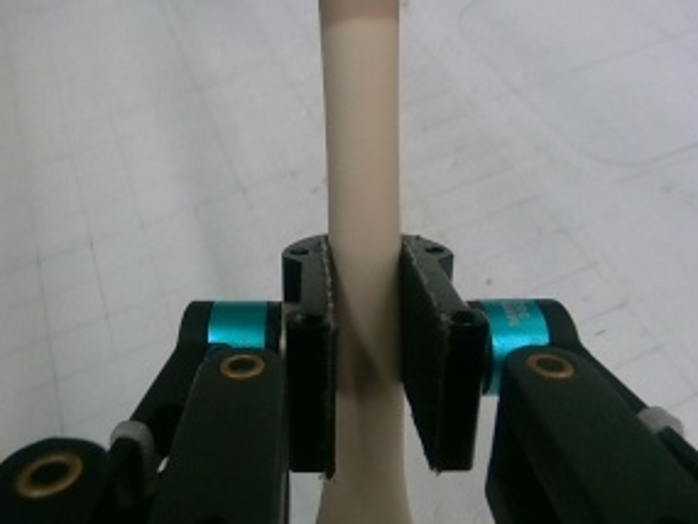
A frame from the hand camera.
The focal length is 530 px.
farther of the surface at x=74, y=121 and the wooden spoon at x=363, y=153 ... surface at x=74, y=121
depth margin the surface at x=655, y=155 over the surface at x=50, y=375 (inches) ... 2.5
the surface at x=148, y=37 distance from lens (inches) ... 12.1
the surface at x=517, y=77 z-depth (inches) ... 11.4
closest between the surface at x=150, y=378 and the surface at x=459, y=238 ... surface at x=150, y=378
